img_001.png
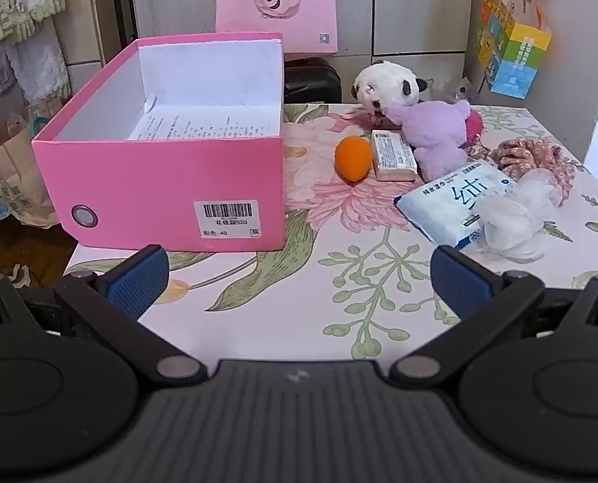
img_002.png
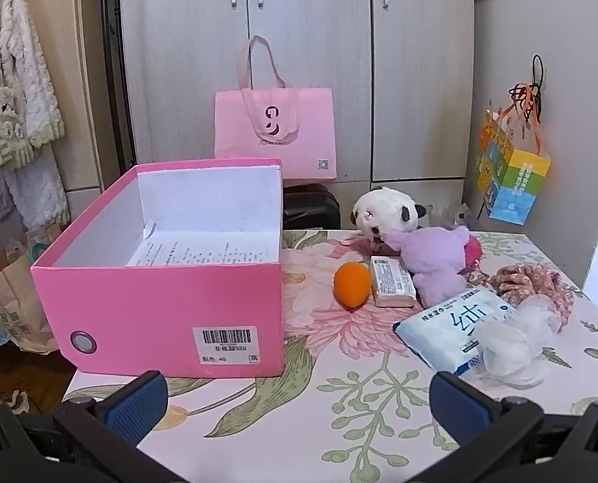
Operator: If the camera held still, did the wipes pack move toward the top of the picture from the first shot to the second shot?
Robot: No.
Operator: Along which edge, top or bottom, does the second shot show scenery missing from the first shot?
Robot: Top.
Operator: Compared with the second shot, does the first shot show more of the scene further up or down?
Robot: Down.
